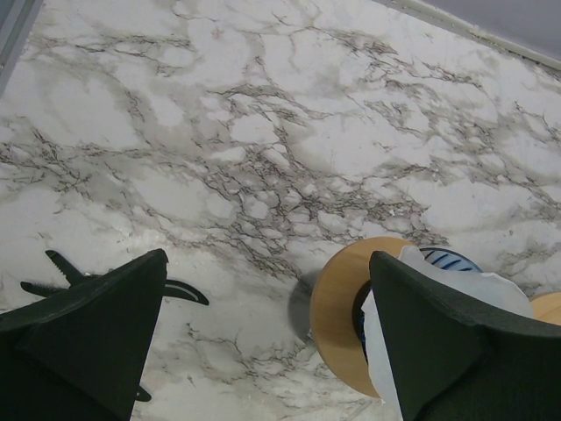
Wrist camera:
[request] So how far is pixel (180, 281) from pixel (480, 15) in millimetres? A rough figure will do. Digits only.
[reply] 587
[request] How far away does pixel (180, 281) sit from the point where this was shot in millimetres? A rough figure will do. Digits only.
[reply] 362
[request] I want the one farther from the camera, pixel (410, 60) or pixel (165, 396).
[reply] pixel (410, 60)
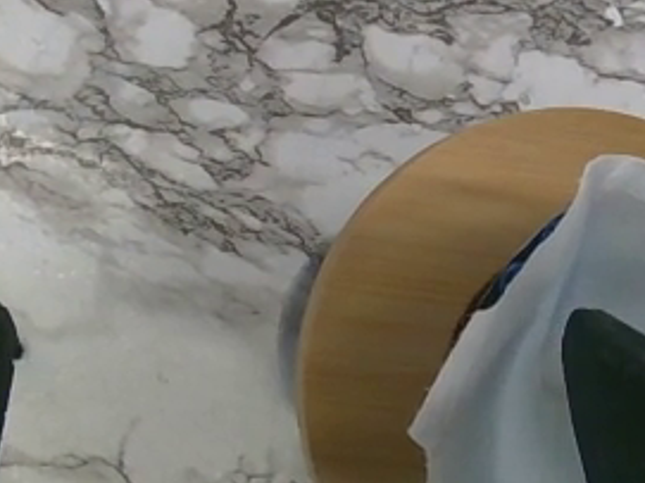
[request] So how far is pixel (241, 72) from pixel (596, 296) in millimetres? A rough figure will do. Digits only.
[reply] 213
[request] How far away does pixel (386, 84) sit from the point where this was shot in millimetres? A rough figure will do. Digits only.
[reply] 341
[request] I want the one farther from the camera, pixel (422, 203) or pixel (227, 346).
[reply] pixel (227, 346)
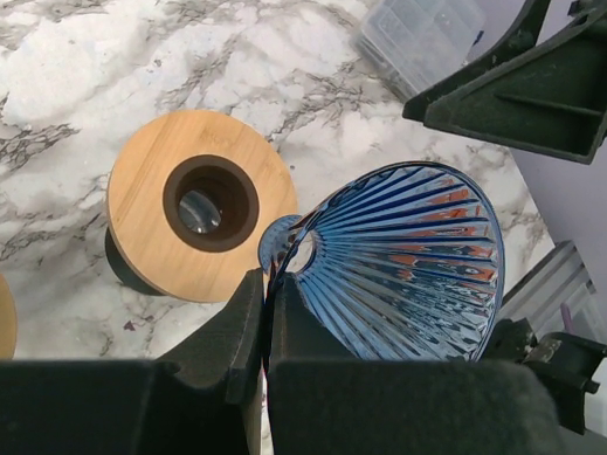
[request] So how far is pixel (245, 177) from pixel (599, 294) in millimetres? A rough figure will do. Digits only.
[reply] 673
[request] How far away does pixel (477, 25) sit from the point where this was shot in millimetres? A rough figure will do. Digits only.
[reply] 640
[request] I want the one farther from the camera, pixel (599, 294) or pixel (245, 177).
[reply] pixel (599, 294)
